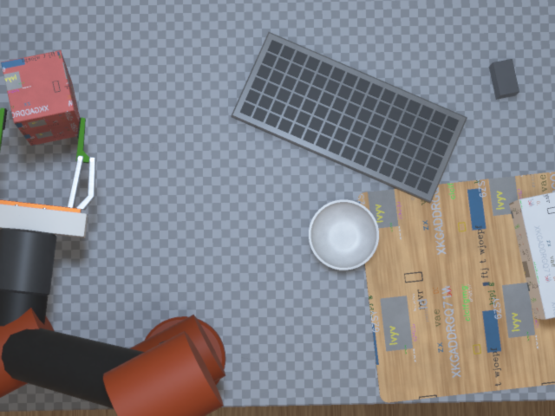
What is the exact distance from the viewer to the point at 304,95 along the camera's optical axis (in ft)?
5.19

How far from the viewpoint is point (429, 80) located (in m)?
1.60

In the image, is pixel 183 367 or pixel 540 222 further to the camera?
pixel 540 222

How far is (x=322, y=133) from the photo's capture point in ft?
5.17

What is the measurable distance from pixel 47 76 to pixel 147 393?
0.42 metres

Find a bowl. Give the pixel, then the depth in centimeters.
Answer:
(343,235), 157.7 centimeters

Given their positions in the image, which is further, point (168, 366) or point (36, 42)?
point (36, 42)

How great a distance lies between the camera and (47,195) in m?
1.59

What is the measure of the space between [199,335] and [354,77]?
0.43m

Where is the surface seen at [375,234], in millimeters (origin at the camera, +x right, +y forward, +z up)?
(133, 1560, -36)

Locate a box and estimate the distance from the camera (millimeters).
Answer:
[42, 97], 1338 millimeters

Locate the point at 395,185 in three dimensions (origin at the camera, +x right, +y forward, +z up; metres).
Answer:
(0.162, 1.573, 0.032)

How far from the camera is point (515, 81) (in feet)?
5.16

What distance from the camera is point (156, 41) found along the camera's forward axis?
5.270 ft

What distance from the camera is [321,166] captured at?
1.59 m

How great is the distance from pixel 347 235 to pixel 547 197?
0.27 meters

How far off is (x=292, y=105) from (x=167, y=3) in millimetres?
231

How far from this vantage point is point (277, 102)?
1579mm

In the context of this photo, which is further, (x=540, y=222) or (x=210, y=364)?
(x=540, y=222)
